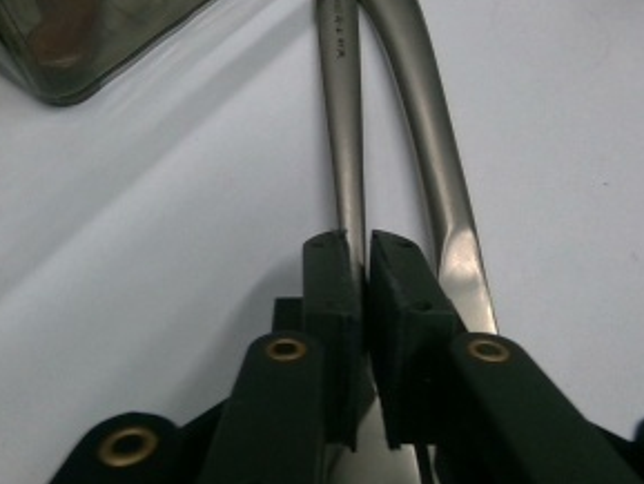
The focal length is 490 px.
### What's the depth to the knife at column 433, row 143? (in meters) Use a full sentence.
Relative to the camera, the knife at column 433, row 143 sits at a depth of 0.132 meters.

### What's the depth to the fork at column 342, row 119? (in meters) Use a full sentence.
Relative to the camera, the fork at column 342, row 119 sits at a depth of 0.135 meters.

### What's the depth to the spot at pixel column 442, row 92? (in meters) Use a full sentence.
Relative to the camera, the spot at pixel column 442, row 92 sits at a depth of 0.142 meters.

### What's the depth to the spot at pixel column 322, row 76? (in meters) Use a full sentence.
Relative to the camera, the spot at pixel column 322, row 76 sits at a depth of 0.147 meters.

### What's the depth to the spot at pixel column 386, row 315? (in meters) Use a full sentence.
Relative to the camera, the spot at pixel column 386, row 315 sits at a depth of 0.084 meters.

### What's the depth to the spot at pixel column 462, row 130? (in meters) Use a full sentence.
Relative to the camera, the spot at pixel column 462, row 130 sits at a depth of 0.141 meters.

